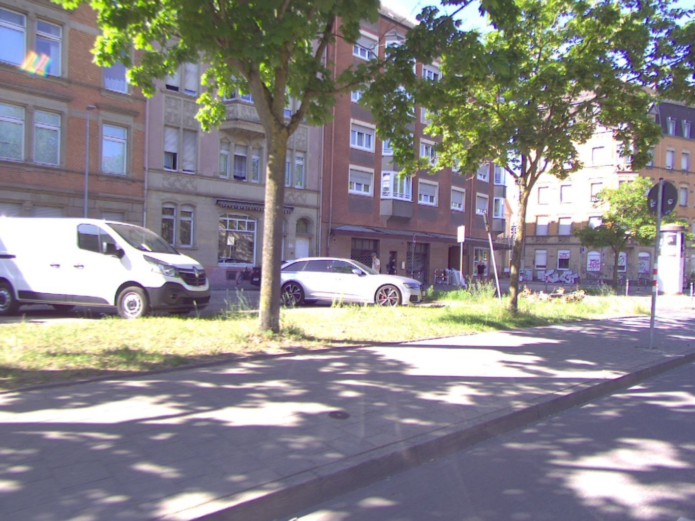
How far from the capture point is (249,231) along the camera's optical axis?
30.1m

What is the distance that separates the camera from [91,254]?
9494 mm

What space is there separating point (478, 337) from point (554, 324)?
133 inches

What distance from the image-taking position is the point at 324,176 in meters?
29.2

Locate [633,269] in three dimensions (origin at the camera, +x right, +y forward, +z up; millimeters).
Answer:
(28301, 51945, -869)

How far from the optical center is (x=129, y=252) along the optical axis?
367 inches

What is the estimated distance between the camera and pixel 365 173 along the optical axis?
3161 centimetres

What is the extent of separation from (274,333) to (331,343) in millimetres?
848

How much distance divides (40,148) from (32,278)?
12.8 metres

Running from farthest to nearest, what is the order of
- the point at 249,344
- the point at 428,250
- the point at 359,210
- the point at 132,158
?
the point at 428,250 → the point at 359,210 → the point at 132,158 → the point at 249,344

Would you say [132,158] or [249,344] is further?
[132,158]

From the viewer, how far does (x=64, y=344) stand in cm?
641

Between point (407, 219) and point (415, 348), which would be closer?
point (415, 348)

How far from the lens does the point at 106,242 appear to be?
35.0 ft

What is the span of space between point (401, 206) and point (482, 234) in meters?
11.2

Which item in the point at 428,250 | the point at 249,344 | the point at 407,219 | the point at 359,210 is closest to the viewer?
the point at 249,344

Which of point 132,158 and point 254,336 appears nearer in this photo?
point 254,336

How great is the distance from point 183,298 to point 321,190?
2010 cm

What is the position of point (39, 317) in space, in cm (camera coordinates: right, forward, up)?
(-595, 937, -106)

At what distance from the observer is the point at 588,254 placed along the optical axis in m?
53.5

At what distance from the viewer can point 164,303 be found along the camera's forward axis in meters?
9.20

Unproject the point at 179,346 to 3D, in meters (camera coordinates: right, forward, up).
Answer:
(-2.27, 6.65, -1.11)

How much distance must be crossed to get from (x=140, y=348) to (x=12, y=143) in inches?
688
